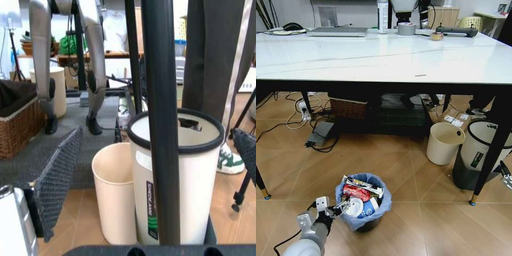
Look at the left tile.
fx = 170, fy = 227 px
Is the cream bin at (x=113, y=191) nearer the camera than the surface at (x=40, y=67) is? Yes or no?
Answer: Yes
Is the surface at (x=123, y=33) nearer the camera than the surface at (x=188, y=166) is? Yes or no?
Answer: No
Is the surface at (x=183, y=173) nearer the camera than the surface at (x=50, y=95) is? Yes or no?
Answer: Yes
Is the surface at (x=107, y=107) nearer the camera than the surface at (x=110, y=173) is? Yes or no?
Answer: No
